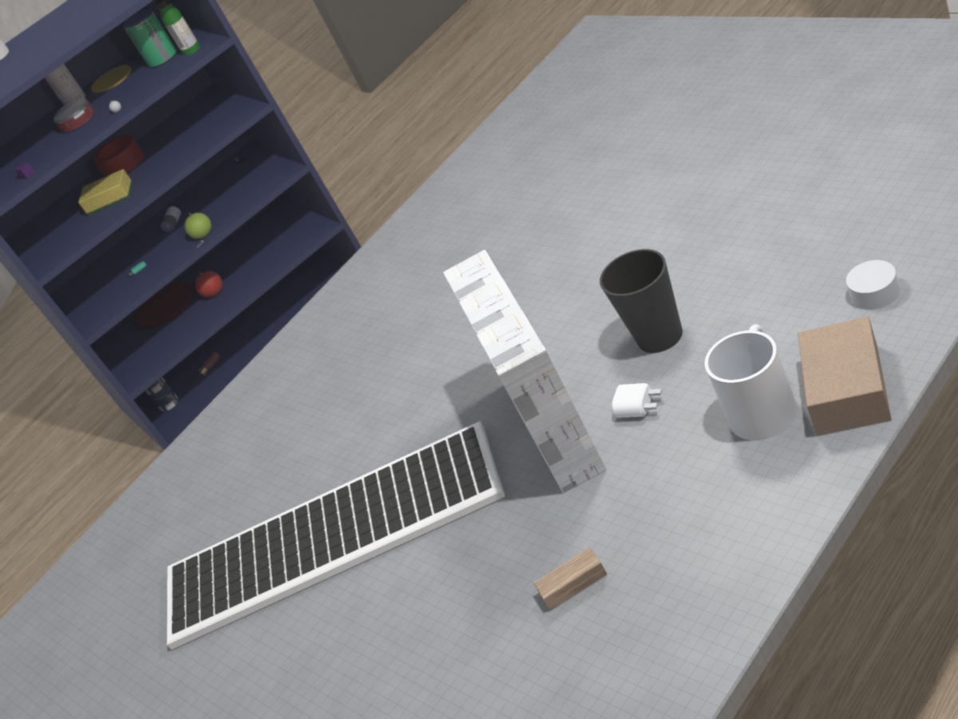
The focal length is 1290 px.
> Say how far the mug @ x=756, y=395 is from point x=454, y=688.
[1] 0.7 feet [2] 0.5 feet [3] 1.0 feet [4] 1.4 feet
4
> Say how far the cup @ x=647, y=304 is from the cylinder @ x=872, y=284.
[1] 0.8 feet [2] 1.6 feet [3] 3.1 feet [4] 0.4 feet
1
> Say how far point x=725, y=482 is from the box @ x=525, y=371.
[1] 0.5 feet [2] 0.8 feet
2
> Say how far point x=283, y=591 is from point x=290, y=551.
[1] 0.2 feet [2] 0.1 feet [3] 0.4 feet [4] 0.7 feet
1
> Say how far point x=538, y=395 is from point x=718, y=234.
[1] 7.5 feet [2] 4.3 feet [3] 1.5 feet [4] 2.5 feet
3
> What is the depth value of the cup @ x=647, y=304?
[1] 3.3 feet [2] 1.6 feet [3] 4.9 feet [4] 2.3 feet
3
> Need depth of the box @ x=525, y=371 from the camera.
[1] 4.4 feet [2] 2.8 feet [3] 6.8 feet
1
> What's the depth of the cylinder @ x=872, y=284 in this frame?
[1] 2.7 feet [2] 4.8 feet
2
